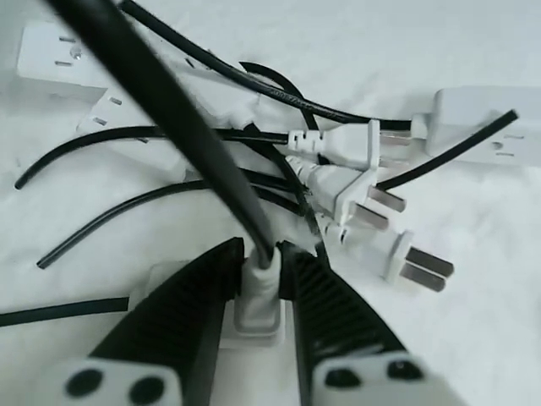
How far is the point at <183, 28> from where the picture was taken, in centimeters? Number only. 22
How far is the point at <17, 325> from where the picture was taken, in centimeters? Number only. 15
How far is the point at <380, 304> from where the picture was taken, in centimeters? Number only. 15
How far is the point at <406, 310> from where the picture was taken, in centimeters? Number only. 15
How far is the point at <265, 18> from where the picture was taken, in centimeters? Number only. 21
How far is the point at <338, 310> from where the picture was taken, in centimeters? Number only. 10
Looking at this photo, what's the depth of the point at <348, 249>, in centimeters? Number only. 15
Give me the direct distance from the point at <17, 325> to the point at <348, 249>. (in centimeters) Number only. 13
